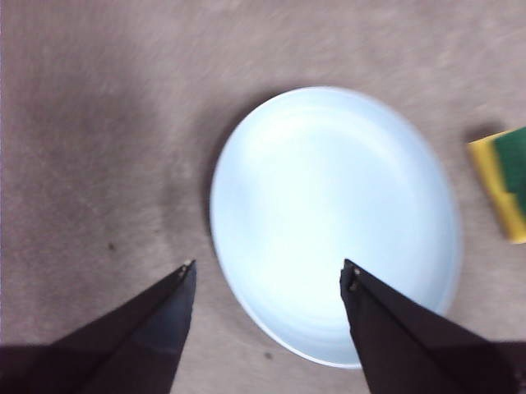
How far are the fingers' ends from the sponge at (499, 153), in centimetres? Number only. 31.2
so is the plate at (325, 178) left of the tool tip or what no
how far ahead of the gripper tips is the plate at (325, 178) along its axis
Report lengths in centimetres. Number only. 17.7
